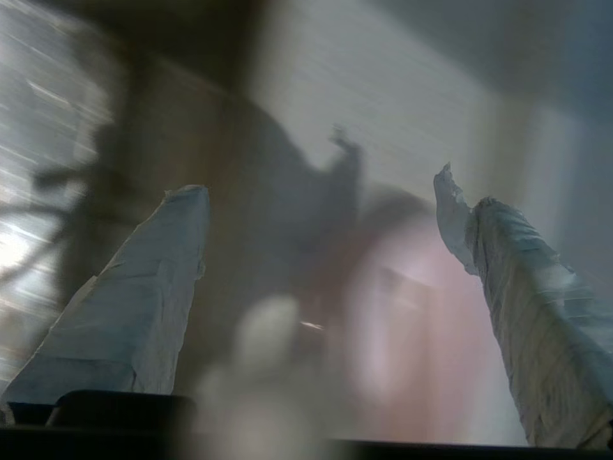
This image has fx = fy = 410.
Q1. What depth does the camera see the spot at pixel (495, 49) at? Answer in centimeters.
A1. 27.8

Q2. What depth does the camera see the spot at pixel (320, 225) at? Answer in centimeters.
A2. 23.0

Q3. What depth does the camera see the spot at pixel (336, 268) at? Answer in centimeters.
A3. 23.7

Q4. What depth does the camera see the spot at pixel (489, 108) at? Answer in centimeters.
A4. 28.1

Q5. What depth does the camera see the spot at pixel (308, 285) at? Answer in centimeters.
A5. 23.0

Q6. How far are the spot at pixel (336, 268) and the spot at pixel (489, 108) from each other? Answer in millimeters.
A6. 156

